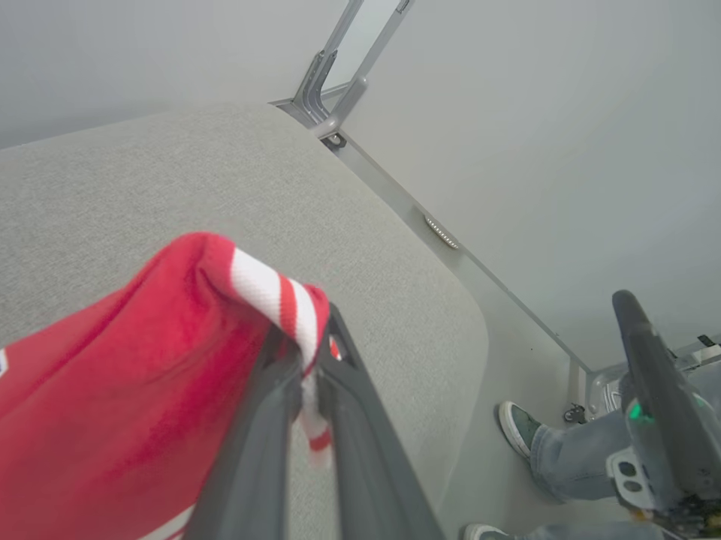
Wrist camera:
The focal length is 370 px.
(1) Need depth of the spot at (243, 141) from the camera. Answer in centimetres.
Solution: Somewhere near 43.2 centimetres.
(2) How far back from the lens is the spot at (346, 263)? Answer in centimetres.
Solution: Its depth is about 42.3 centimetres.
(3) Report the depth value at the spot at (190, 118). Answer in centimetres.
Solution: Somewhere near 40.3 centimetres.
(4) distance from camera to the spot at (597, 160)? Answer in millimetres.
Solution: I'd estimate 728 millimetres.
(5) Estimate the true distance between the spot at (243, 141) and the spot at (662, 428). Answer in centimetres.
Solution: The distance is about 44.0 centimetres.
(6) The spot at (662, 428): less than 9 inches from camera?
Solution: Yes
